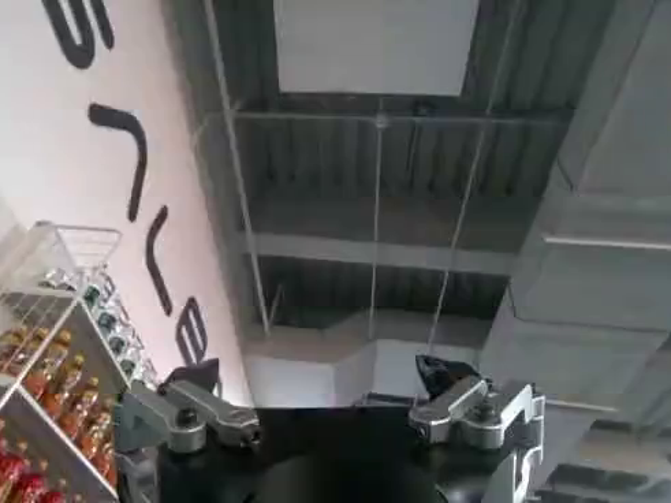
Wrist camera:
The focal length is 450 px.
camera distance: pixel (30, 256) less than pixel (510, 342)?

Yep

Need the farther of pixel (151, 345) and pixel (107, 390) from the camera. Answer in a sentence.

Between pixel (151, 345) and pixel (107, 390), the object deeper in the scene is pixel (151, 345).

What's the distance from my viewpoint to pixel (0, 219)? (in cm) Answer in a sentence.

The camera sees pixel (0, 219) at a depth of 35.6cm.

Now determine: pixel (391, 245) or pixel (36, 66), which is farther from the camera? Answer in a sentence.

Ranking pixel (391, 245) and pixel (36, 66) by depth, the farther comes out as pixel (391, 245).

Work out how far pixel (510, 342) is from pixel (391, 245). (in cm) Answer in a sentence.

The distance separating pixel (510, 342) and pixel (391, 245) is roughly 26.9cm.

